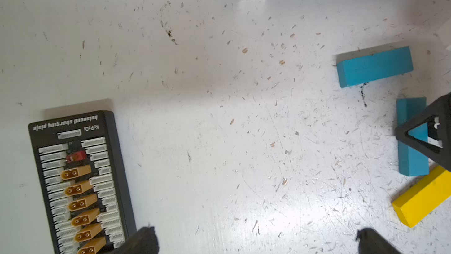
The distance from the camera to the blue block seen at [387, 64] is 25.0 cm.
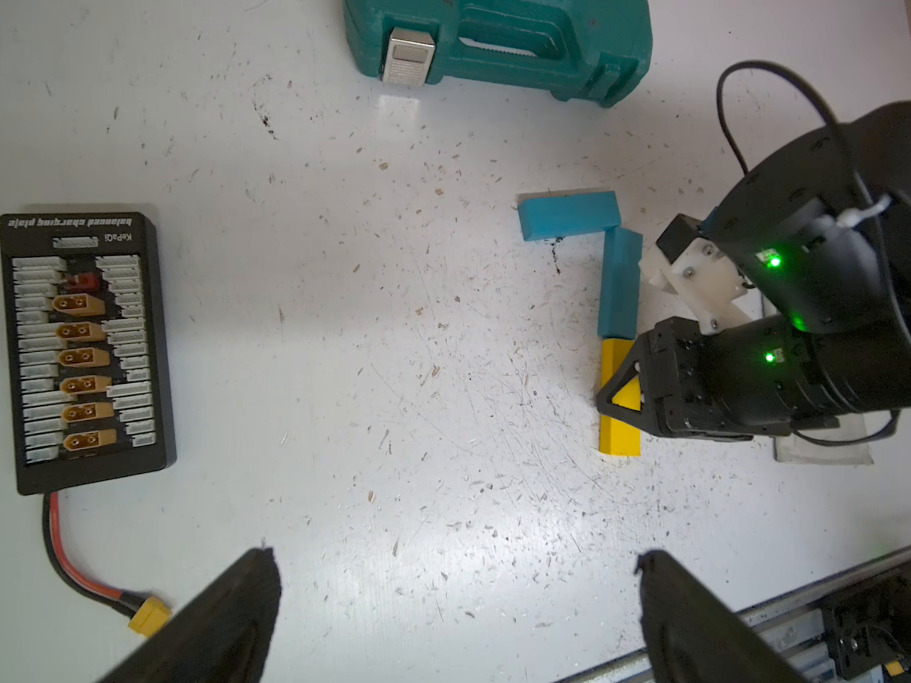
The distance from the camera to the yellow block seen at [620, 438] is 33.2 cm.
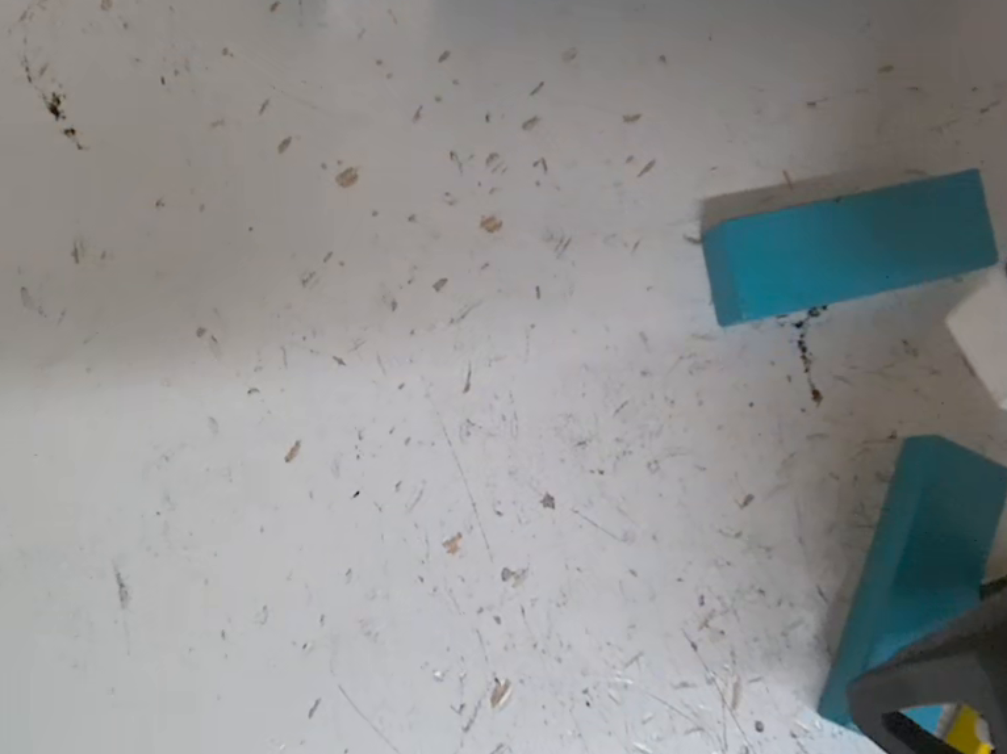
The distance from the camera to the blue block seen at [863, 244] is 27.4 cm.
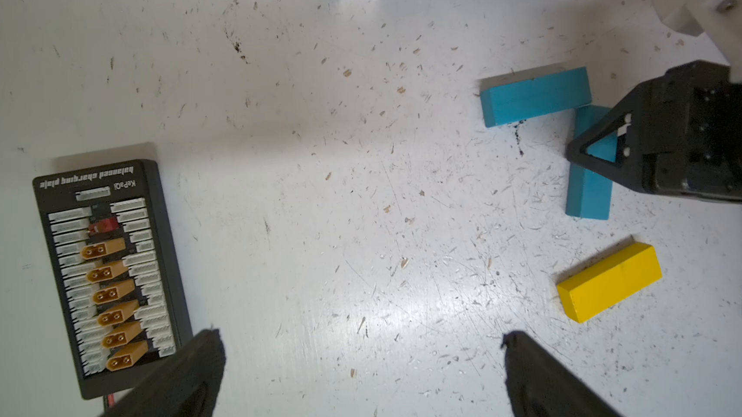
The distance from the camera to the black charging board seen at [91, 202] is 19.3 cm.
